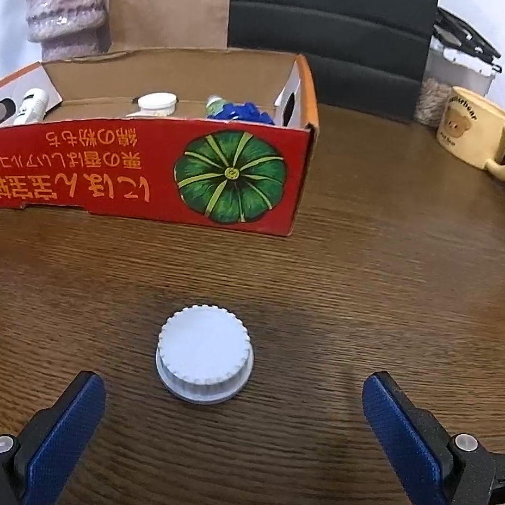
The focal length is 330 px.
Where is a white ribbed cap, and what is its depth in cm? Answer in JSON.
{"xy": [204, 359], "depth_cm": 12.3}
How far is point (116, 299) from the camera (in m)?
0.16
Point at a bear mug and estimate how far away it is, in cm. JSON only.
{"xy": [476, 130], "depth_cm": 27.7}
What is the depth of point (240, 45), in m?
0.35
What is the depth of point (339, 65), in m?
0.34
